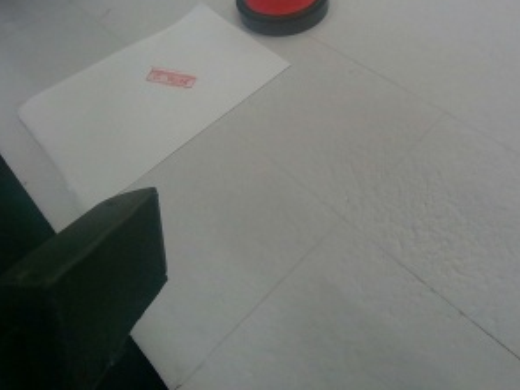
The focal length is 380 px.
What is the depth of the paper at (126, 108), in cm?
25.1
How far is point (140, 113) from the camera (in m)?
0.244
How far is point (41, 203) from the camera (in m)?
0.214
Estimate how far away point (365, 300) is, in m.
0.173
